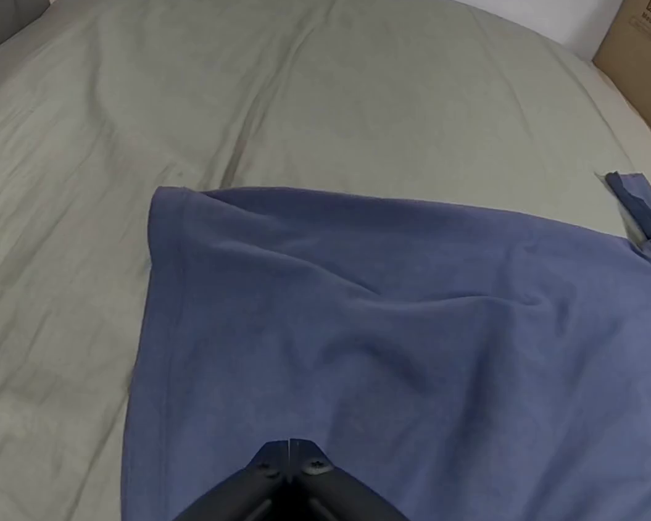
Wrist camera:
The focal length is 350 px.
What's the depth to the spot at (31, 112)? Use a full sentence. The distance between the lens and the spot at (31, 112) is 25.0 centimeters.
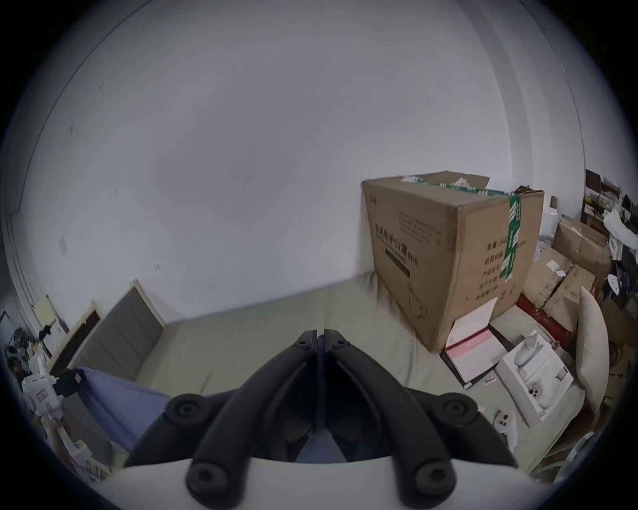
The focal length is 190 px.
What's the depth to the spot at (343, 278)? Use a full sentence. The distance between the lens and the spot at (343, 278) is 104.8 centimeters.
